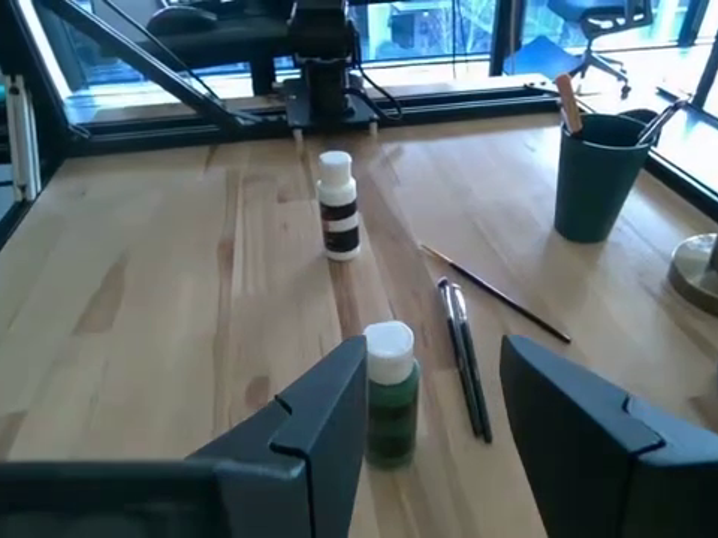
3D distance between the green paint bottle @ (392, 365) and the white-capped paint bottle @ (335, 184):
21.3 centimeters
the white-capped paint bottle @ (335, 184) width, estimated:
3.1 centimeters
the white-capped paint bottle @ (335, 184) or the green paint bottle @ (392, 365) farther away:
the white-capped paint bottle
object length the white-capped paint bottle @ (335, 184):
10.3 centimeters
